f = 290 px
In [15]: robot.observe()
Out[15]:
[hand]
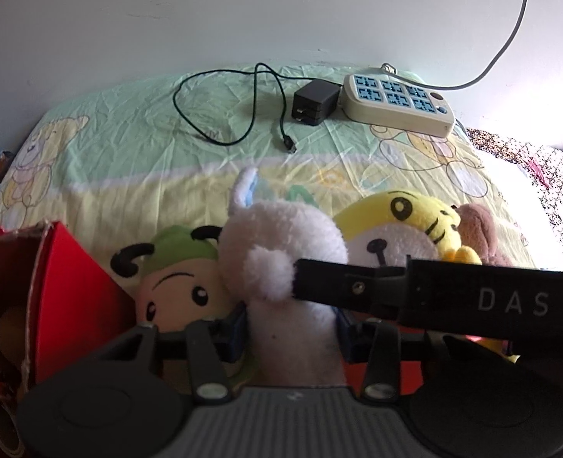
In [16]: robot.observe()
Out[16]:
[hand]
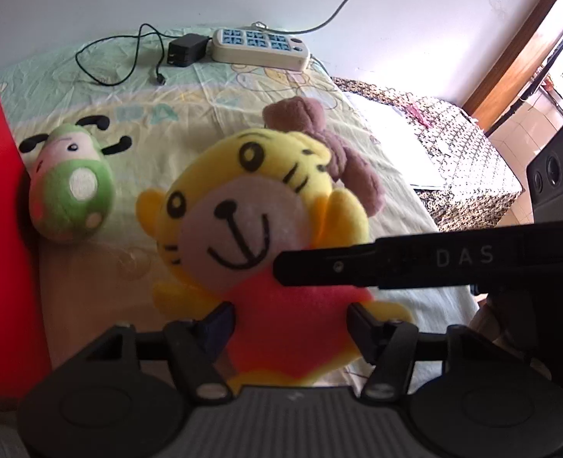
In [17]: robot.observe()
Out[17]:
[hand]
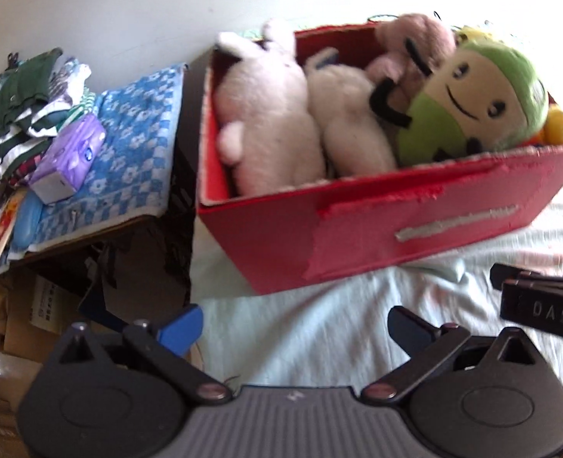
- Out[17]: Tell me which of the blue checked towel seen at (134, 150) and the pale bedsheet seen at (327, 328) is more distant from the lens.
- the blue checked towel
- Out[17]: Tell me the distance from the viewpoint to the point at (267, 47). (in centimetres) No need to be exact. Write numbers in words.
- twenty centimetres
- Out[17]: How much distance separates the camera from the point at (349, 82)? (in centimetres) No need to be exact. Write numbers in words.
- nineteen centimetres
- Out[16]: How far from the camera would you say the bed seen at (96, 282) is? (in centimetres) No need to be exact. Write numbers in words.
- nineteen centimetres
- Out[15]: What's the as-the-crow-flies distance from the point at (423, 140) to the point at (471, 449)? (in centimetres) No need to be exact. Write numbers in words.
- forty centimetres
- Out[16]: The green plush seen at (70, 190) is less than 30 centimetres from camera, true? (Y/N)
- Y
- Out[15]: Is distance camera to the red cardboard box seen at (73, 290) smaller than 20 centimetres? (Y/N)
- Y
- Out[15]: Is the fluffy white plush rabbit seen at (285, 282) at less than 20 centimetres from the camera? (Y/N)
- Y
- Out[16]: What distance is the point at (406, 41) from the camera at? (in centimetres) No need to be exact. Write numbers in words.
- sixty-eight centimetres
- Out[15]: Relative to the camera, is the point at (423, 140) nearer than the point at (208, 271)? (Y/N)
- N
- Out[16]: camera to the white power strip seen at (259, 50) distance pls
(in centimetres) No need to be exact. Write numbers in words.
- forty centimetres
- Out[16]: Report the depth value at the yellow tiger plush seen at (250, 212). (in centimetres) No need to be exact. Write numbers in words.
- fourteen centimetres
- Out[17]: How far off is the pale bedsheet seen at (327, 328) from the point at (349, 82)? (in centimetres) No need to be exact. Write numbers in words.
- nineteen centimetres
